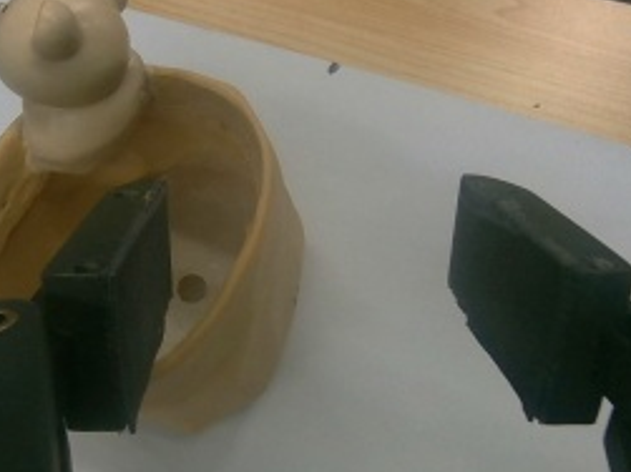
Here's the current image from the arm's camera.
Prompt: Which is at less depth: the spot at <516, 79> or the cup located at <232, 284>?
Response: The cup located at <232, 284>

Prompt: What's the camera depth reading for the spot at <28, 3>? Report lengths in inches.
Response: Approximately 4.1 inches

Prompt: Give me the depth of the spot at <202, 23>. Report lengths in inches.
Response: Approximately 10.4 inches

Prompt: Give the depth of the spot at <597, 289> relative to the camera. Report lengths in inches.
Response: Approximately 3.1 inches

